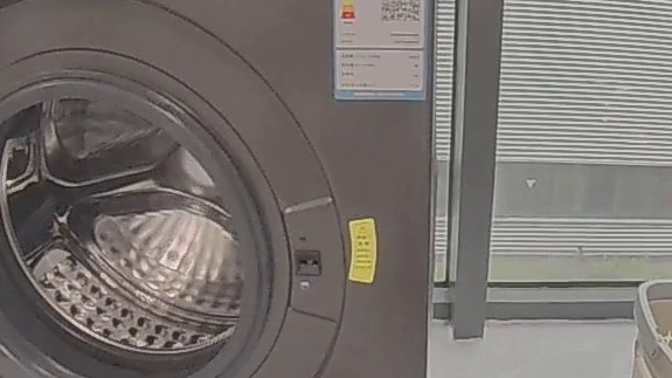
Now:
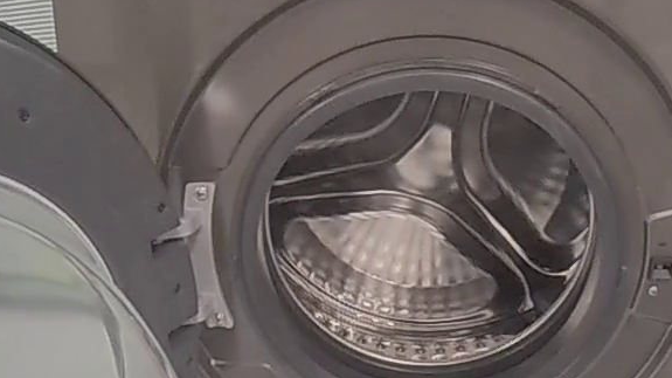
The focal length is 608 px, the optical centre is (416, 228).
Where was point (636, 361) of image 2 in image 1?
[307, 355]
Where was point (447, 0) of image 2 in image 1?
[69, 16]
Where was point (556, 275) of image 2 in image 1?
hidden
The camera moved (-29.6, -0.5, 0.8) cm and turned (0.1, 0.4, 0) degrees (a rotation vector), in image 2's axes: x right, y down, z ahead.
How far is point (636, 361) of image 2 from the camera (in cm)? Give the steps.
In image 1: (307, 355)
Lens distortion: too large to triangulate
Depth by eye ≈ 51.8 cm
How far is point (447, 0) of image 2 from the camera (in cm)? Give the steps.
In image 1: (69, 16)
Lens distortion: too large to triangulate
Depth by eye ≈ 41.3 cm
